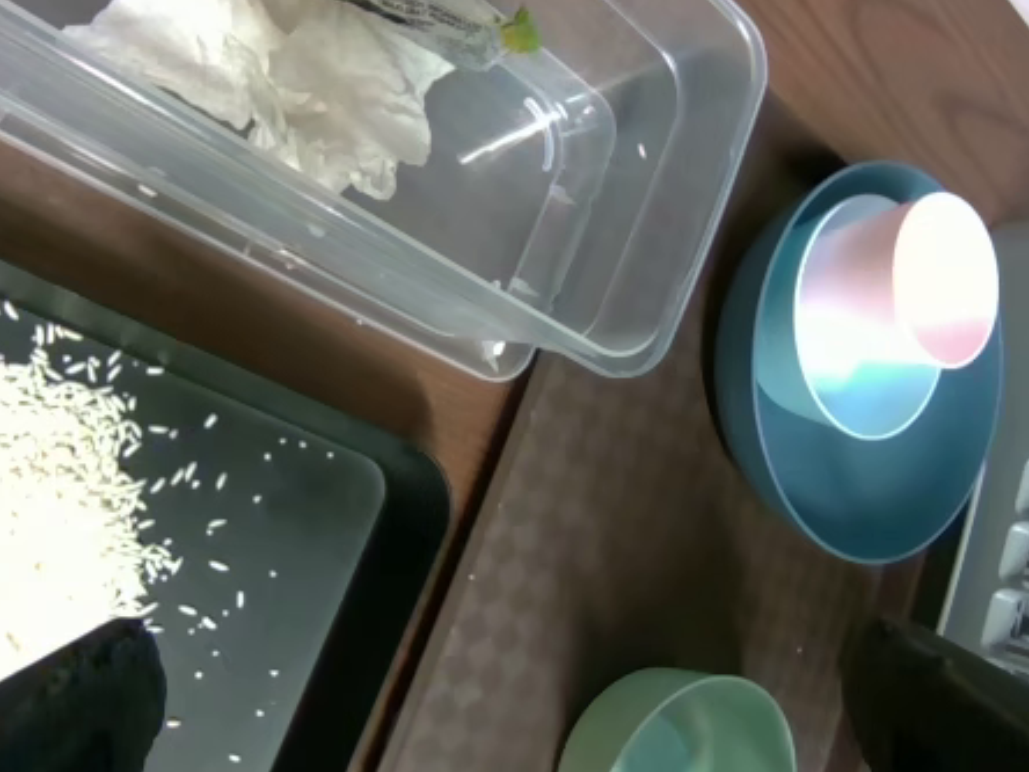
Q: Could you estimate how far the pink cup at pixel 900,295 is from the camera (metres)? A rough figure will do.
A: ~0.31 metres
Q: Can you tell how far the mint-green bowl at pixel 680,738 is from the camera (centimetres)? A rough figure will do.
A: ~37 centimetres
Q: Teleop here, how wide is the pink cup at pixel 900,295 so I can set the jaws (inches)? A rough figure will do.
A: ~3 inches
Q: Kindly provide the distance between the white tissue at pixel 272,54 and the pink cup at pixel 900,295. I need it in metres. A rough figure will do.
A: ~0.26 metres
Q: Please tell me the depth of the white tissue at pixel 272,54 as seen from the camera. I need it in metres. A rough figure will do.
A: ~0.24 metres
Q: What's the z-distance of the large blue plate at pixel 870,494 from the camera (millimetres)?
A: ~412 millimetres
